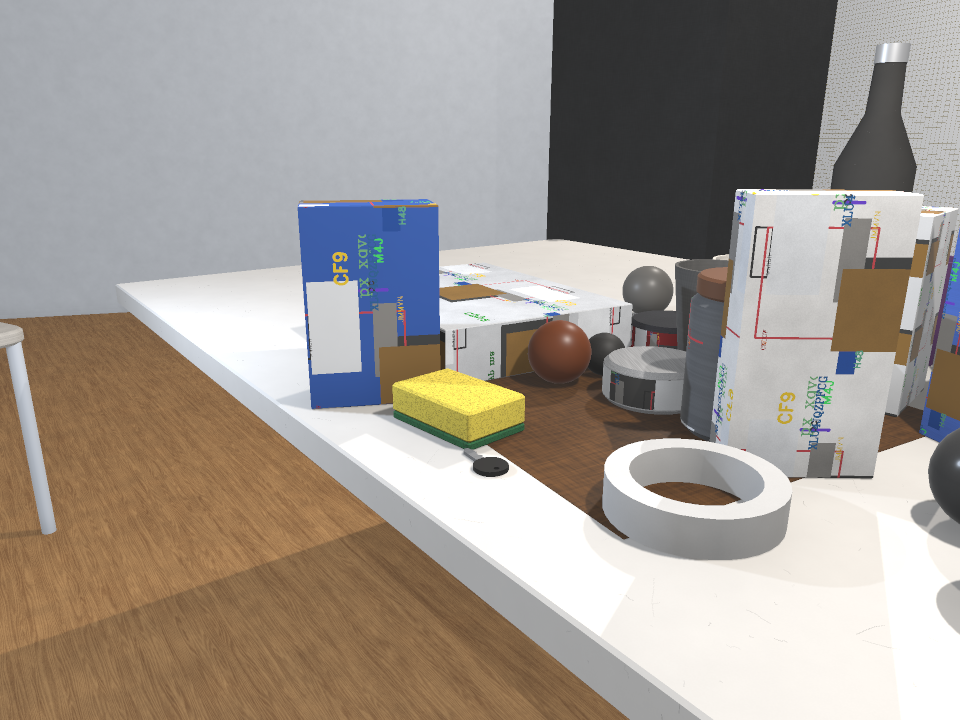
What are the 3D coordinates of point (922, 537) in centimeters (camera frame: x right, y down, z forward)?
(24.6, 9.9, 40.1)

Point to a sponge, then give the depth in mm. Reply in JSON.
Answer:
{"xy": [459, 408], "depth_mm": 508}

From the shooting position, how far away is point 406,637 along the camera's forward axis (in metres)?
1.259

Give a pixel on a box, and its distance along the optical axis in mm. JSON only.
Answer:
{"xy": [369, 297], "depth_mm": 569}

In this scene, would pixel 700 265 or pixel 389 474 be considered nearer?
pixel 389 474

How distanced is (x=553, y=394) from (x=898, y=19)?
3.890m

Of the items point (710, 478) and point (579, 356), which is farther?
point (579, 356)

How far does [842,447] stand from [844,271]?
0.377ft

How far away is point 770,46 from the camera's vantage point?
1679mm

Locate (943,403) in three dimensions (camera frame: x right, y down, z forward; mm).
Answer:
(334, 31, 520)

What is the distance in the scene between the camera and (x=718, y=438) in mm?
484

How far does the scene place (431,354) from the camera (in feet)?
1.946

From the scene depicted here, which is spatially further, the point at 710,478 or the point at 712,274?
the point at 712,274

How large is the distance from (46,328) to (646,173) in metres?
2.821

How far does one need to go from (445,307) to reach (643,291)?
28.4 cm

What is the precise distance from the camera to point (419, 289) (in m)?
0.575

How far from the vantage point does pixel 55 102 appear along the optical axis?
3.259 m

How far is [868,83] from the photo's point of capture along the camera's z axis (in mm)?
3720

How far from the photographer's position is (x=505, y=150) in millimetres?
3886
